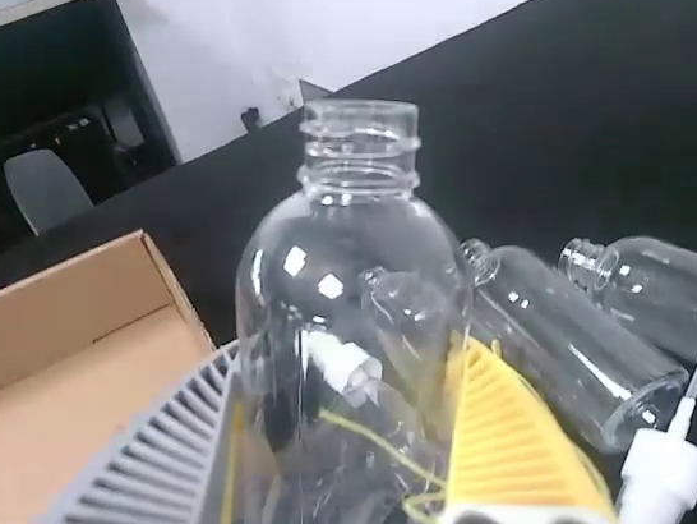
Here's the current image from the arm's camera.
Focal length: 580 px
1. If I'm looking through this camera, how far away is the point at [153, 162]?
approx. 158.1 cm
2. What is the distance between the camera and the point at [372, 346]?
approx. 9.1 cm
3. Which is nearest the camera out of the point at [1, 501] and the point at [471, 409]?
the point at [471, 409]
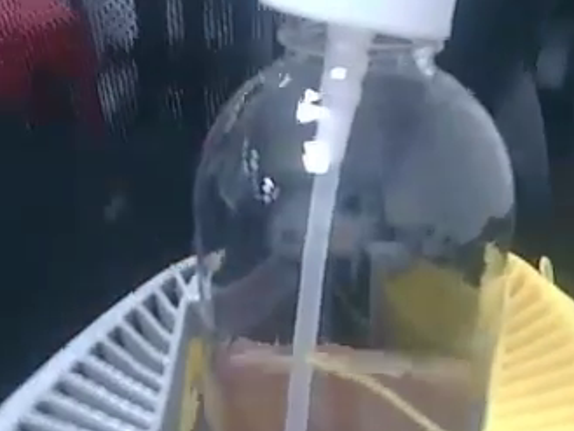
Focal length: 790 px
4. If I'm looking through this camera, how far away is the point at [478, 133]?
approx. 9.6 cm
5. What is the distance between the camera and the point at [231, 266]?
approx. 9.9 cm
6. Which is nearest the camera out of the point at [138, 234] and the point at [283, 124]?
the point at [283, 124]
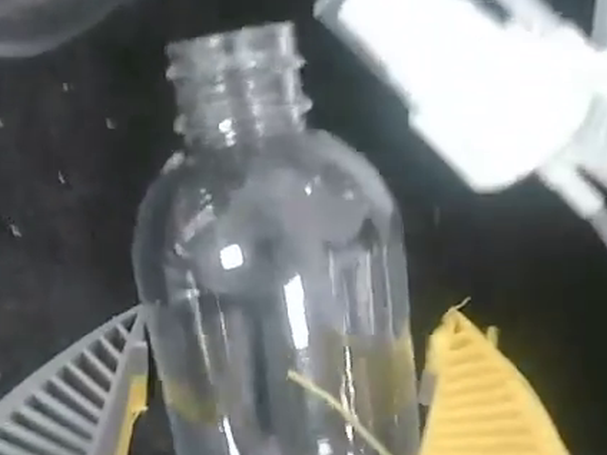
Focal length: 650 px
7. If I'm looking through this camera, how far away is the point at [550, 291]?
approx. 13.9 cm
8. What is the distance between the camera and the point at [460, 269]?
approx. 13.6 cm
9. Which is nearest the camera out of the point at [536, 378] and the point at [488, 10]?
the point at [488, 10]
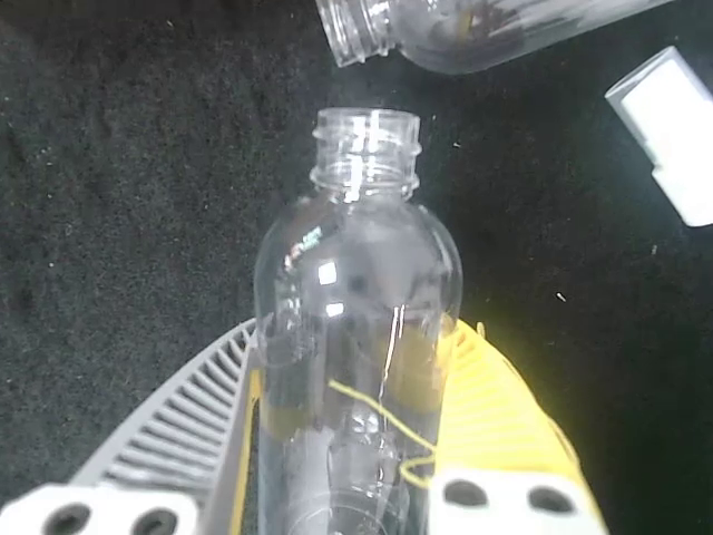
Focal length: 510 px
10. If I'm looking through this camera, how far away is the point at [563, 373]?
approx. 14.8 cm
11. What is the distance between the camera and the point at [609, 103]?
approx. 14.3 cm
